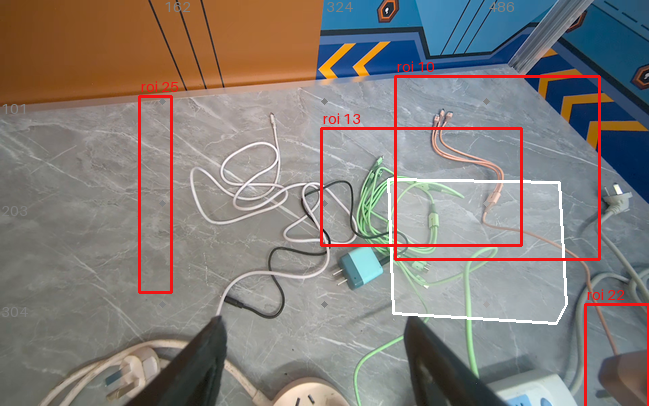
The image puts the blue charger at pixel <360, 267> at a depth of 28.9 cm.
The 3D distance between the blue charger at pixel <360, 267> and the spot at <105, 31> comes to 51.0 cm.
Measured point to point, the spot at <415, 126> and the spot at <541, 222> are 26.1 cm apart.
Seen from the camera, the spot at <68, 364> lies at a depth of 23.7 cm.
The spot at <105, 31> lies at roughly 35.6 cm from the camera.
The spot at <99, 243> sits 29.5 cm from the camera.
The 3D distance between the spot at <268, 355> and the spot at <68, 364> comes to 20.5 cm.
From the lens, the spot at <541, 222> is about 38.4 cm away.
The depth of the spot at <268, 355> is 25.9 cm.
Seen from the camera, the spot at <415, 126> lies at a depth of 46.0 cm.
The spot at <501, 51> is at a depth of 61.4 cm.
